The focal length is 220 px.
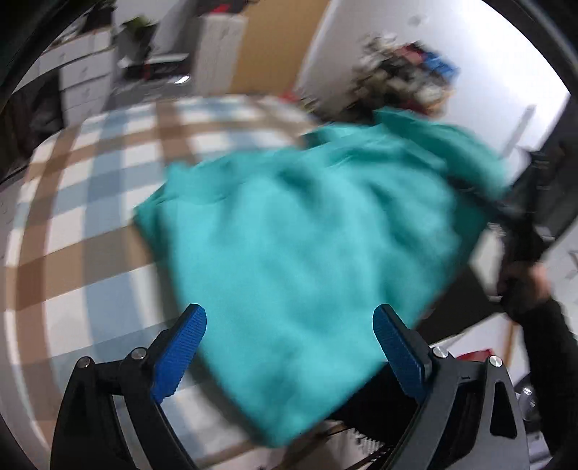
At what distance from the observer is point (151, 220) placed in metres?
0.19

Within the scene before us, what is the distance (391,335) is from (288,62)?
2.25 meters

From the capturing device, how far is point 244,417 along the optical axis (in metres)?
0.14

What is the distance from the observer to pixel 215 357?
0.421 feet

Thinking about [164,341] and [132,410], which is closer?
[132,410]

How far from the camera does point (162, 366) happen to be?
0.204 ft

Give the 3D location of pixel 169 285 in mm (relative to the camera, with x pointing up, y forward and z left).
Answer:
(-34, 179, 106)

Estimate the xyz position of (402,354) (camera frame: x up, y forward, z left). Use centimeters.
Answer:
(-4.3, 7.3, -4.6)

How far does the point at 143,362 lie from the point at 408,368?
0.322 ft

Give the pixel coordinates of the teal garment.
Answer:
[307,246]

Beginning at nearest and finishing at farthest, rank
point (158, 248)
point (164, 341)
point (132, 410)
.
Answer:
point (132, 410) < point (164, 341) < point (158, 248)

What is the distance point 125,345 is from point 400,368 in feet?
0.64

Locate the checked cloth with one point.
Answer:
(83, 203)

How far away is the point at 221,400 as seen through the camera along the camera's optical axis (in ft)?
0.47

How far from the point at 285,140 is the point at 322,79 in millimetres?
1724

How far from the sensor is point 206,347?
5.08 inches

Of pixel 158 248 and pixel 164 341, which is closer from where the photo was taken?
pixel 164 341

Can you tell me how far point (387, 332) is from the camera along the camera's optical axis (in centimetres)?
9.0

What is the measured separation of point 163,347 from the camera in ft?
0.23
